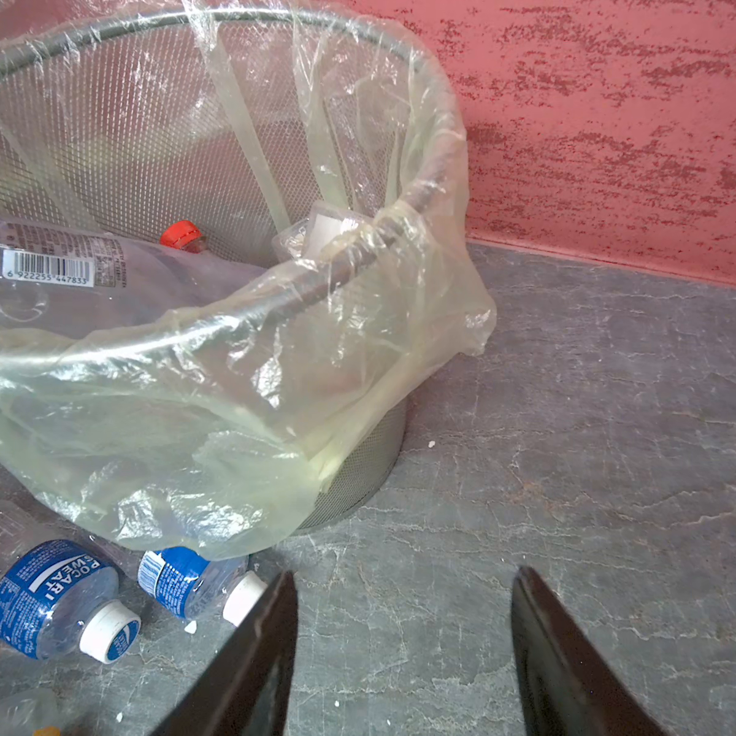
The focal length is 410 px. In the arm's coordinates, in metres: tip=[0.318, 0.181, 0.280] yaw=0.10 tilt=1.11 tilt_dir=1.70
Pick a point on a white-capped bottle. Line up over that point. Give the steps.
White-capped bottle: at (3, 563)
Where the gripper would land: (416, 659)
Offset right in the picture ≈ -0.292 m
Offset up in the picture ≈ 0.053 m
Picture right, in the arm's axes = (cos(yaw), sin(yaw)) = (cos(0.10), sin(0.10)) = (0.995, 0.100)
Picture up, in the arm's axes = (-sin(yaw), cos(yaw)) = (-0.100, 0.995)
Move = offset right × picture right + offset up × picture up = -0.292 × (0.995, 0.100) + 0.053 × (-0.100, 0.995) = (-0.296, 0.024) m
Goal = tip + move = (0.318, 0.181) + (-0.296, 0.024) = (0.022, 0.205) m
Length of the move = √((-0.296)² + 0.024²) = 0.297 m
Lined up before the move (within 0.02 m)? 0.297 ≥ 0.02, so no
